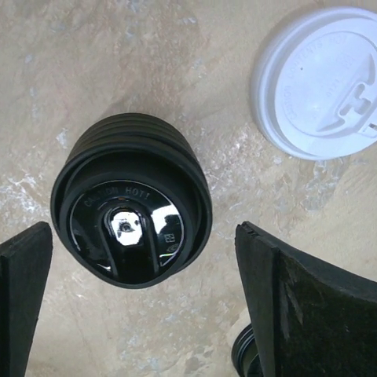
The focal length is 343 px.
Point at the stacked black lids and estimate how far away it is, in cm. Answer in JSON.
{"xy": [129, 212], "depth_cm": 16.3}
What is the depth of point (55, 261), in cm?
25.9
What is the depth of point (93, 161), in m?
0.166
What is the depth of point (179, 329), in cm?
29.2
